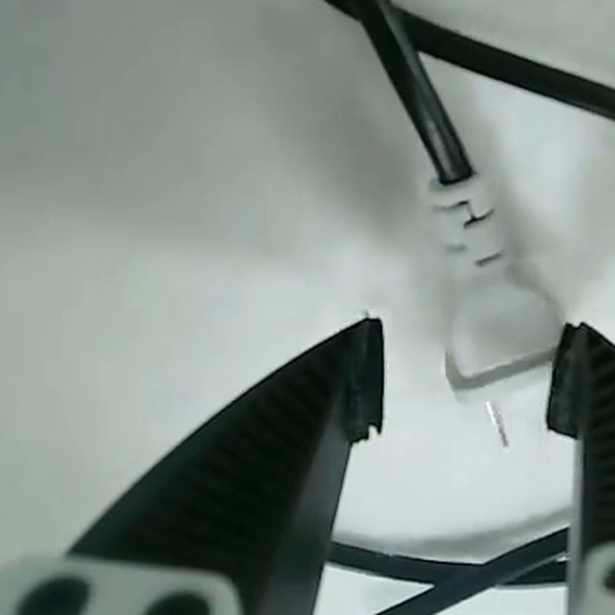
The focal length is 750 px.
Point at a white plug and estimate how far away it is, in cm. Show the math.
Location: (506, 328)
Edges: (490, 193), (508, 389)
Span in pixels = √((508 - 490)² + (389 - 193)²) = 197 px
Real span ≈ 3.4 cm
Depth = focal length × real span / span in pixels = 750 × 3.4 / 197 = 12.9 cm
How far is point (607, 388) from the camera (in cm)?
10.9
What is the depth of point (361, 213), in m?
0.13
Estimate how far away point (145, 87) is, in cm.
11.9
